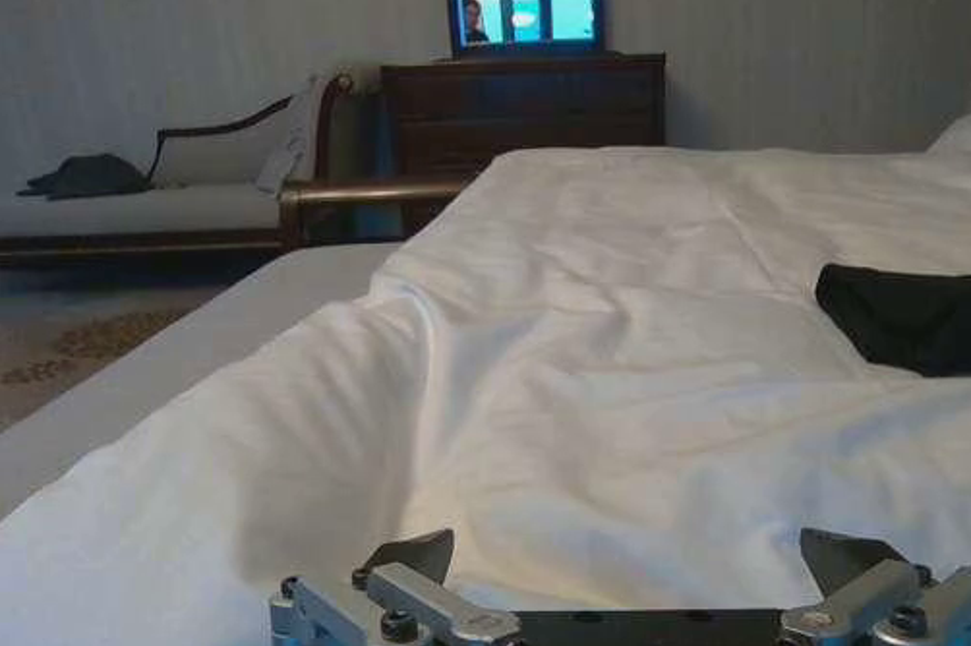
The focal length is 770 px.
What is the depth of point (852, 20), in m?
3.46
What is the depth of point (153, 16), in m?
3.38
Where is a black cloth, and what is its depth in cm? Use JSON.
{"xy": [105, 175], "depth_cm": 333.3}
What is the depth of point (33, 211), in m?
3.00
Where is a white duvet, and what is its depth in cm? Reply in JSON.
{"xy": [594, 378], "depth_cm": 46.1}
